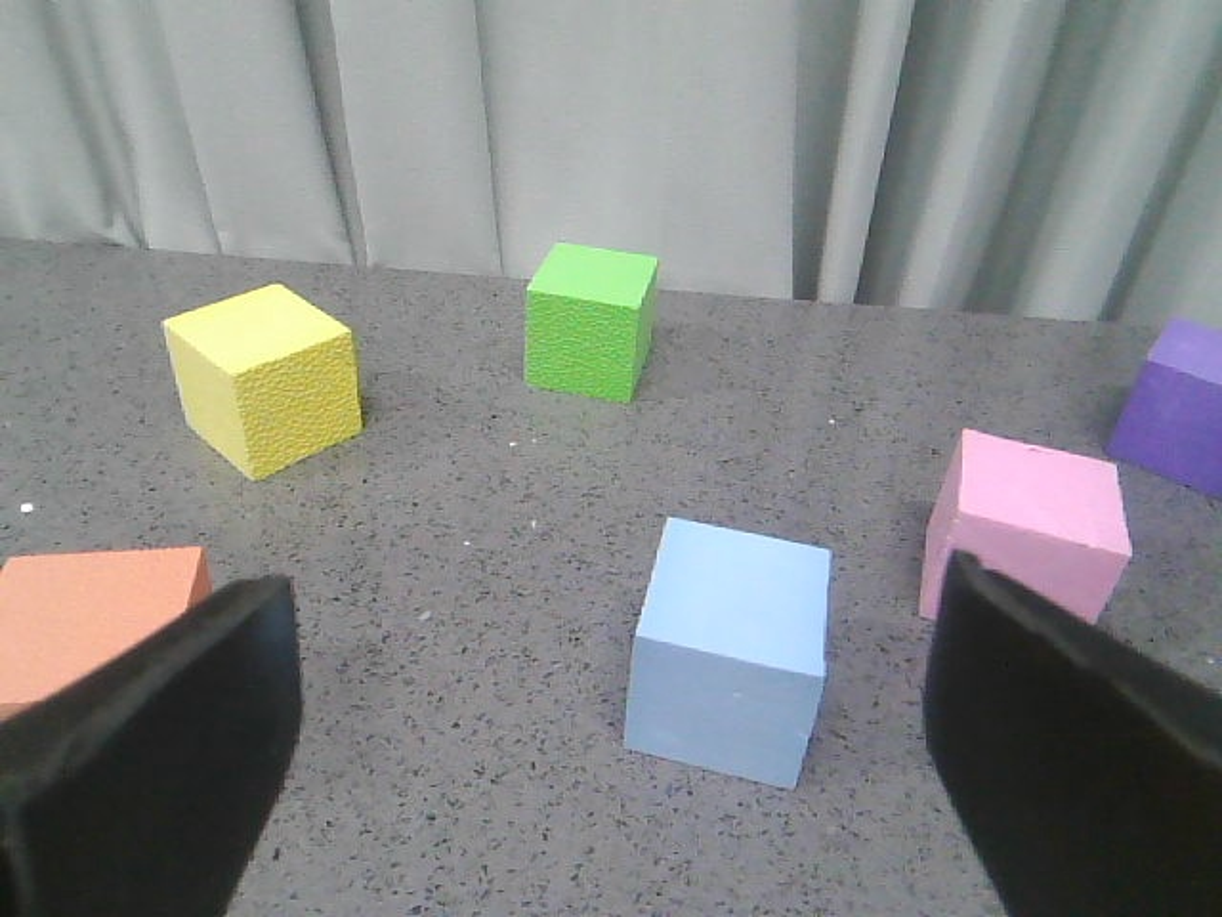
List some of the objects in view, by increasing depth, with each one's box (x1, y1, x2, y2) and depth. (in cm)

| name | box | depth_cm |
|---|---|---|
| orange cube | [0, 546, 212, 718] | 28.8 |
| light blue cube | [624, 518, 831, 789] | 29.9 |
| pink cube | [918, 430, 1132, 623] | 36.2 |
| yellow cube | [164, 285, 363, 480] | 41.9 |
| purple cube | [1107, 319, 1222, 497] | 47.5 |
| green cube | [525, 243, 659, 403] | 48.6 |

